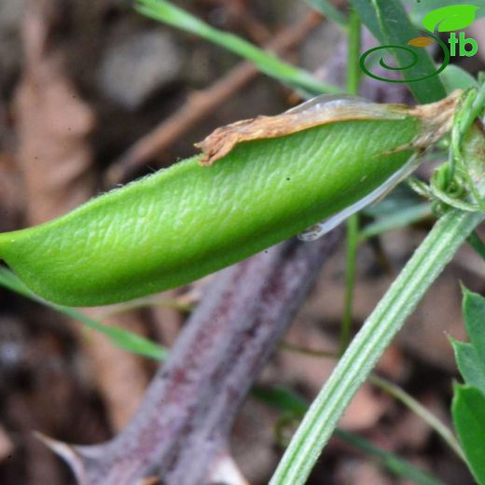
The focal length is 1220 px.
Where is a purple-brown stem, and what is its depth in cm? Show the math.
Position in the image: (207, 374)
Edge pixels: (120, 483), (336, 231)
Size in the image = sqrt((336 - 120)**2 + (483 - 231)**2) = 332 px
Actual size ~ 2.4 cm
Distance from the camera = focal length * actual size / size in the image = 1220 * 2.4 / 332 = 8.8 cm
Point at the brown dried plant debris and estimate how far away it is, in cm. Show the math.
Position in the image: (328, 116)
Edge pixels: (196, 144), (453, 108)
Size in the image = sqrt((453 - 196)**2 + (144 - 108)**2) = 260 px
Actual size ~ 1.4 cm
Distance from the camera = focal length * actual size / size in the image = 1220 * 1.4 / 260 = 6.6 cm
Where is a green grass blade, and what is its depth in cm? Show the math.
Position in the image: (353, 439)
Edge pixels: (256, 387), (442, 484)
Size in the image = sqrt((442 - 256)**2 + (484 - 387)**2) = 210 px
Actual size ~ 1.6 cm
Distance from the camera = focal length * actual size / size in the image = 1220 * 1.6 / 210 = 9.3 cm
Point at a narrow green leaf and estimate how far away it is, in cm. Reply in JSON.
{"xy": [396, 220], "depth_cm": 9.1}
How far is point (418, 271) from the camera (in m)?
0.06
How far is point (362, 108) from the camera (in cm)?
6.4
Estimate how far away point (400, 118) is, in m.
0.06
